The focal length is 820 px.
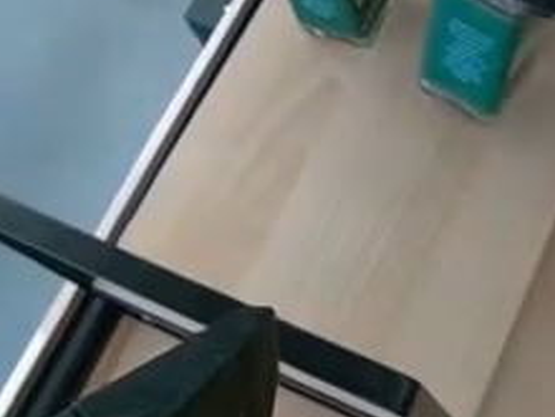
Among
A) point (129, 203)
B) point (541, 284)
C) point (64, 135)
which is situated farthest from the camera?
point (64, 135)

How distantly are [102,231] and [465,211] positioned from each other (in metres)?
0.205

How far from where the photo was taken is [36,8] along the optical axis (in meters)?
1.790

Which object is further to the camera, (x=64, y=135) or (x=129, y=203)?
(x=64, y=135)

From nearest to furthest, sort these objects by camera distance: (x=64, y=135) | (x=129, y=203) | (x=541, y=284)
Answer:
(x=541, y=284) → (x=129, y=203) → (x=64, y=135)

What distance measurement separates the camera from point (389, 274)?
0.372 meters

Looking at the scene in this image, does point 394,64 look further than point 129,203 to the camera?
No

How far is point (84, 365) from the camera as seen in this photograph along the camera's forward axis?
445mm

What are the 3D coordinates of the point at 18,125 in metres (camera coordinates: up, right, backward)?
(0.161, -0.487, -1.663)

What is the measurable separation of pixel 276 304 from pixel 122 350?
0.357 ft

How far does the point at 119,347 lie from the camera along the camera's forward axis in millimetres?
452

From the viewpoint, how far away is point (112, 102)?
1620mm

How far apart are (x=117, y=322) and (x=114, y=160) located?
112.9 centimetres

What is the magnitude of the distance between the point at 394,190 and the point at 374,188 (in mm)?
10

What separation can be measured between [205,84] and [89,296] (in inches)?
5.38

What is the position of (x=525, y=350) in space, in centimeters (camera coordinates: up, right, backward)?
(-6.8, 12.0, -38.2)

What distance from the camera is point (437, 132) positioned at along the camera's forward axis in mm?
395

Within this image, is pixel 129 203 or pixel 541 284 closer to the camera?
pixel 541 284

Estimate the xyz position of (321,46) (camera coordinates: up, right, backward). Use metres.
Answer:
(0.086, 0.025, -0.437)

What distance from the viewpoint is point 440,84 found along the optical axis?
379 mm

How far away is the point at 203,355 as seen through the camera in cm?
8.9

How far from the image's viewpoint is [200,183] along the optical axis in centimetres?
42.5

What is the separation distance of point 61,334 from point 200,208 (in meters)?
0.100
